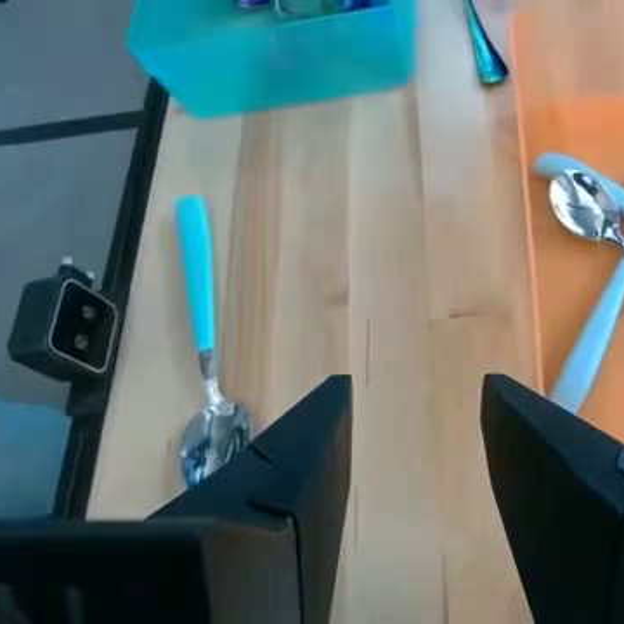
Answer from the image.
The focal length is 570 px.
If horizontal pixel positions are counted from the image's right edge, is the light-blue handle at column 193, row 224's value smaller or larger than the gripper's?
larger

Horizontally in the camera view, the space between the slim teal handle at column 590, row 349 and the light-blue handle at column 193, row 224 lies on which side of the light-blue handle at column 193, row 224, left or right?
right

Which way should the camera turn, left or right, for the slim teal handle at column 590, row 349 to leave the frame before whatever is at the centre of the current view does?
left

